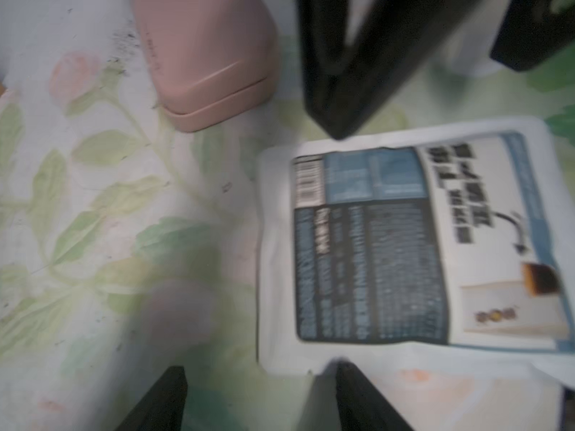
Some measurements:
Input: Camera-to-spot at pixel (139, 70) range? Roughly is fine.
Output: 16 centimetres.
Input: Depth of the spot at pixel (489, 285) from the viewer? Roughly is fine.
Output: 9 centimetres.
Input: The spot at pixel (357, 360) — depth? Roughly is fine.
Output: 9 centimetres.
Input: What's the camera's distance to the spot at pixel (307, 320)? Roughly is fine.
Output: 10 centimetres.
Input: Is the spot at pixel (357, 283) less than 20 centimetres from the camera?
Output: Yes.
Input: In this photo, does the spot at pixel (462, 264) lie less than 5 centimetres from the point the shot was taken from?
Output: No.
